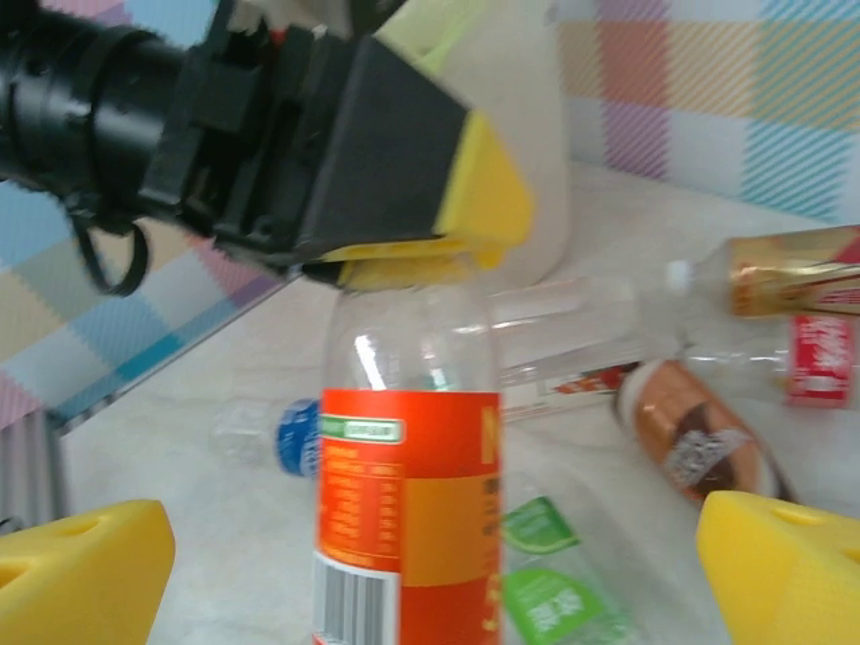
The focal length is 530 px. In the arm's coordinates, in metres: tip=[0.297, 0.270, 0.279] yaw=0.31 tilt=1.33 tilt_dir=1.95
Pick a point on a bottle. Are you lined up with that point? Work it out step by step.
Bottle: pixel (407, 558)
Spot straight below the gripper: below the image
Gap right in the image ≈ -0.020 m
Gap up in the image ≈ 0.018 m
Image right, in the arm's axes = (cos(yaw), sin(yaw)) = (cos(0.31), sin(0.31)) = (0.952, 0.305)
Image up, in the arm's axes = (-sin(yaw), cos(yaw)) = (-0.305, 0.952)
Move = gap right × image right + gap up × image up = -0.020 × (0.952, 0.305) + 0.018 × (-0.305, 0.952) = (-0.025, 0.011) m
Target = tip + move = (0.297, 0.270) + (-0.025, 0.011) = (0.272, 0.281) m
Length of the move = √((-0.025)² + 0.011²) = 0.027 m
Lined up (within 0.02 m)? 0.027 ≥ 0.02, so no
